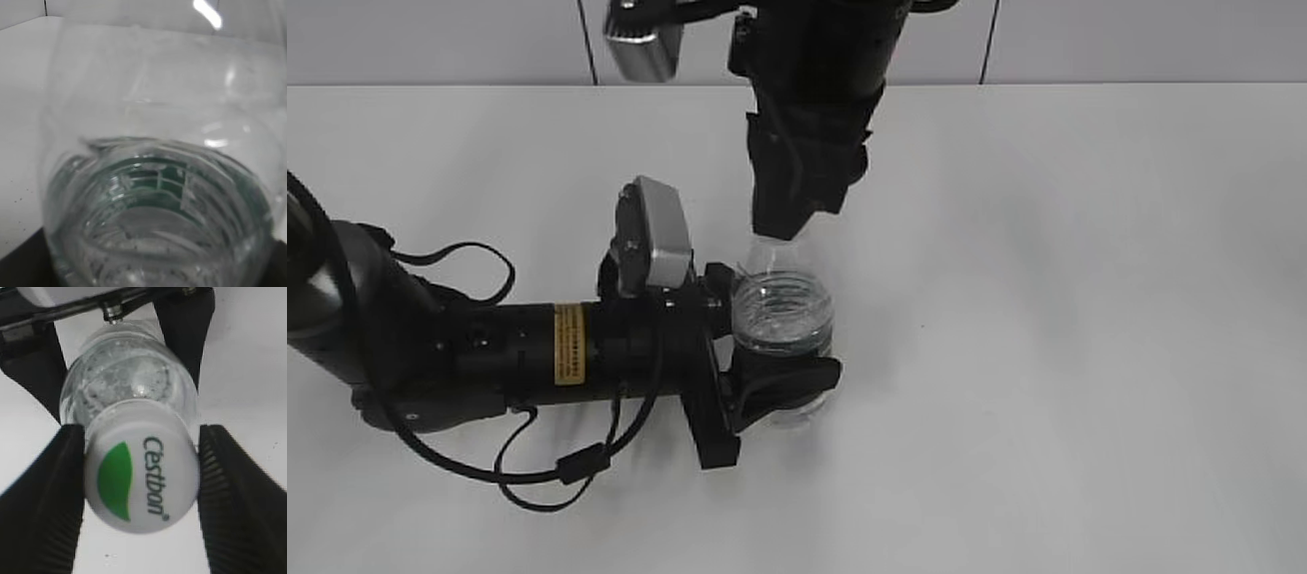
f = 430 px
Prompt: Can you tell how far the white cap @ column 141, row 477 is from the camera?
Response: 10.9 cm

